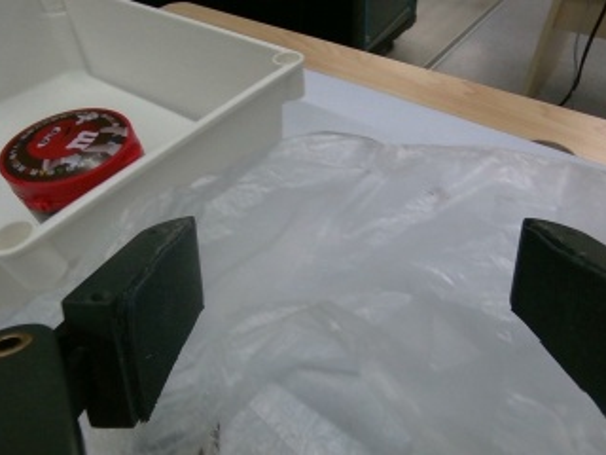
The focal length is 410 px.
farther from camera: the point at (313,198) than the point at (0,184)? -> no
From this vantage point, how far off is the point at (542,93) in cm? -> 150.1cm
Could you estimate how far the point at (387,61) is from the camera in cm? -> 44.6cm
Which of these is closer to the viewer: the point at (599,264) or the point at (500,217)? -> the point at (599,264)
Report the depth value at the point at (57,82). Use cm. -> 41.6cm
